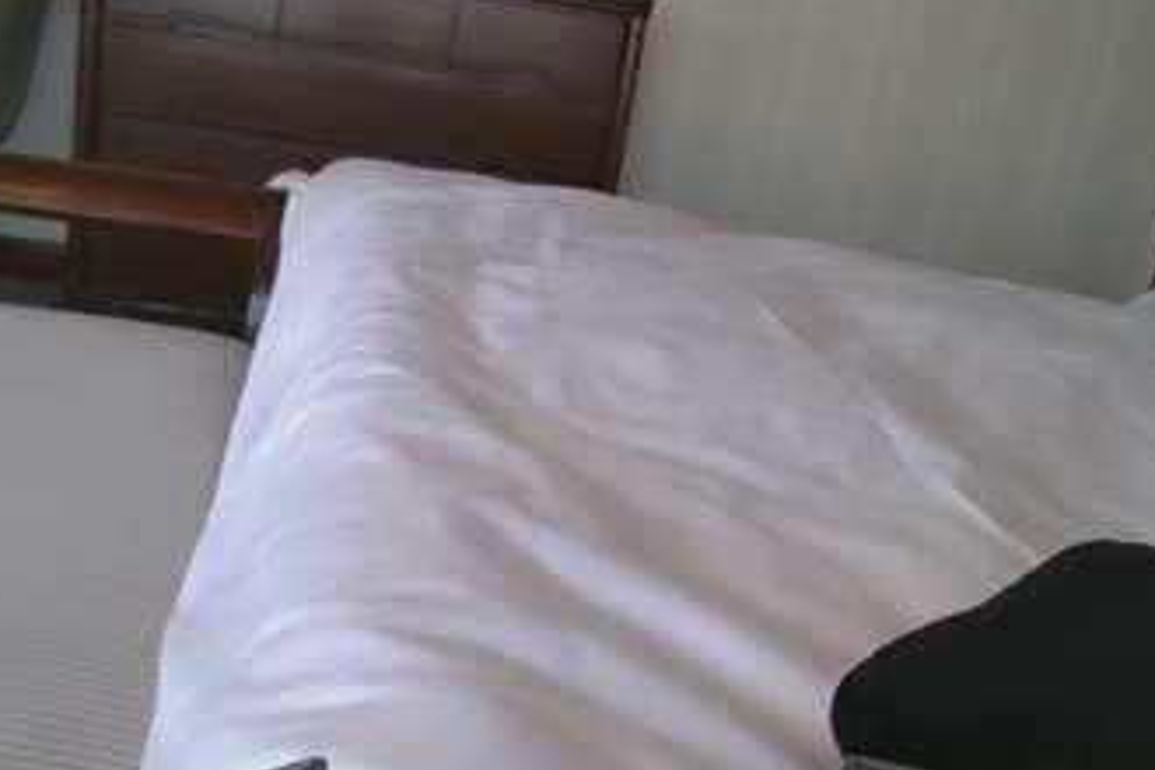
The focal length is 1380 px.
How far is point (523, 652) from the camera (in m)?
0.450
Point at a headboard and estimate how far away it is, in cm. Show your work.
Position in the image: (250, 50)
Endpoints: (86, 27), (629, 117)
Apparent size = sqrt((629 - 86)^2 + (117 - 27)^2) = 550 px
Real size: about 112.6 cm
Distance = focal length * real size / apparent size = 1380 * 112.6 / 550 = 282.5 cm
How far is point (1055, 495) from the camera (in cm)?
71.0
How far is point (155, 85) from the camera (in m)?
2.814
